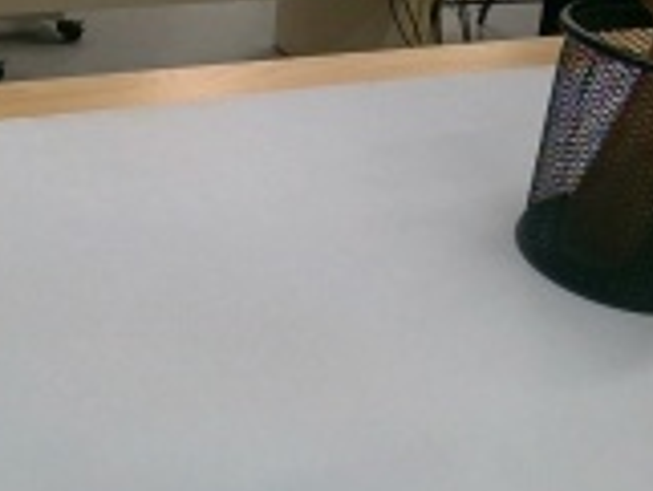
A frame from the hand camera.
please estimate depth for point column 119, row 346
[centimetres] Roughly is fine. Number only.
29

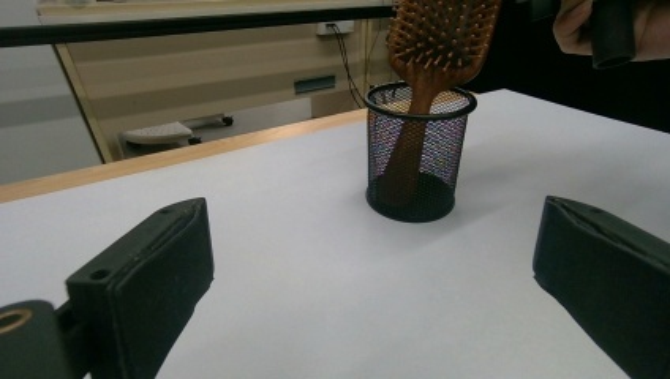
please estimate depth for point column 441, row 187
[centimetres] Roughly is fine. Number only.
28

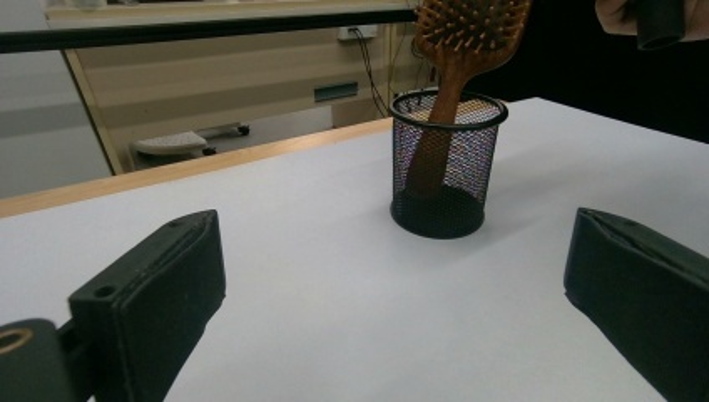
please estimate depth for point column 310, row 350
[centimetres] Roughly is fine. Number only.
21

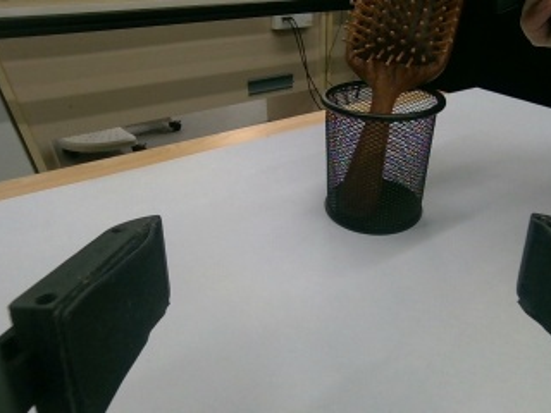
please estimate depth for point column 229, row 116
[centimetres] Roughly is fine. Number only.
233

